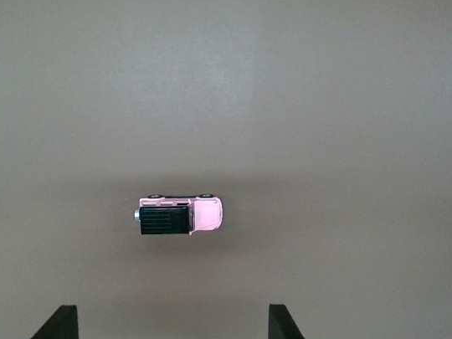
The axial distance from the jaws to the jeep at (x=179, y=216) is 30cm.
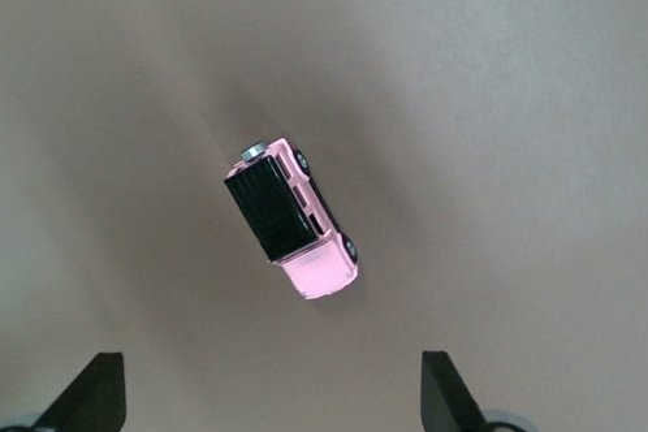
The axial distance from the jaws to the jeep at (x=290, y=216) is 20cm.
